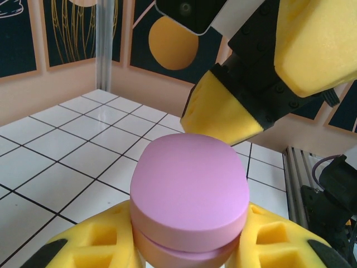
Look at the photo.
Width of the lilac-pink oval plastic charging case at (190, 195) greater than 2 centimetres?
Yes.

Tell me the distance from the viewpoint to the lilac-pink oval plastic charging case at (190, 195).
6.5 centimetres from the camera.

